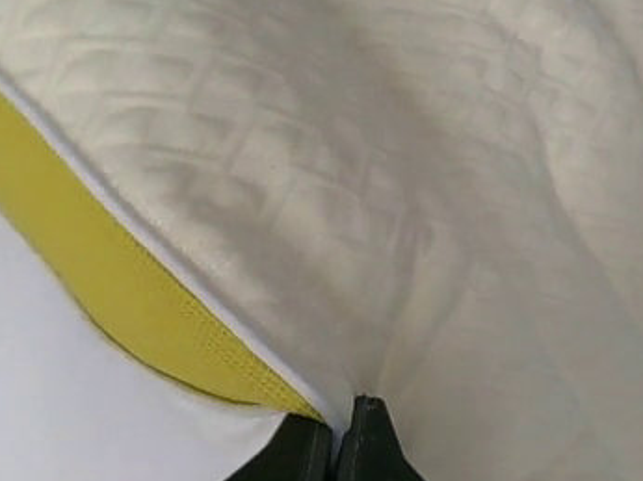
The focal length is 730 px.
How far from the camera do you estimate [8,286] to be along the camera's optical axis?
571mm

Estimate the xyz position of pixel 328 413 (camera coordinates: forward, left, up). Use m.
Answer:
(0.123, -0.001, -0.030)

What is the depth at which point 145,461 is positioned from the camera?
1.638 feet

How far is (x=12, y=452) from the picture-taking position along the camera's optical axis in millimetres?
555

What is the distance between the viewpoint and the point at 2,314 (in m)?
0.57

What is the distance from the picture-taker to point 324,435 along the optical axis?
114 millimetres

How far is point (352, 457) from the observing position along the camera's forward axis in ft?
0.33

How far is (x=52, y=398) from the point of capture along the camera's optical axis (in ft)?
1.78

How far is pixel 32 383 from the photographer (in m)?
0.55

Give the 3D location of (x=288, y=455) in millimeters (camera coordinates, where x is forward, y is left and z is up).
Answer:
(103, 5, -31)
